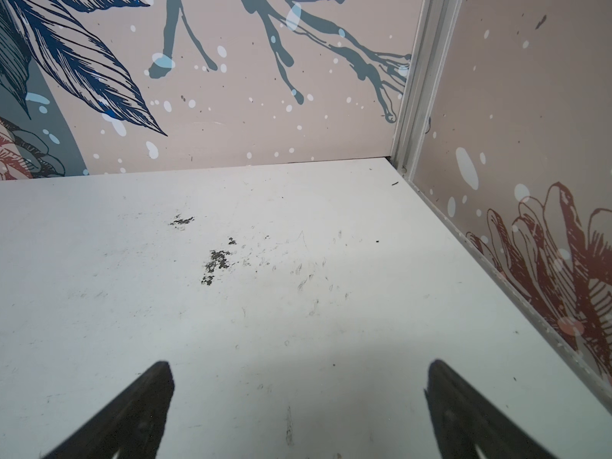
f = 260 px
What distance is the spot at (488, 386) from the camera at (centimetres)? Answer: Maybe 19.4 cm.
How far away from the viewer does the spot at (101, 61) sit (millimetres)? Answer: Roughly 361 mm.
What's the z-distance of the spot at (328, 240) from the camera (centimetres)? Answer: Roughly 30.9 cm from the viewpoint.
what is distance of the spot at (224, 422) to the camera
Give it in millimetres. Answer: It's roughly 172 mm from the lens.
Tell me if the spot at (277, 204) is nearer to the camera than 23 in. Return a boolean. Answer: true
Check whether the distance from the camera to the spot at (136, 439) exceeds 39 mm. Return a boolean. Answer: true
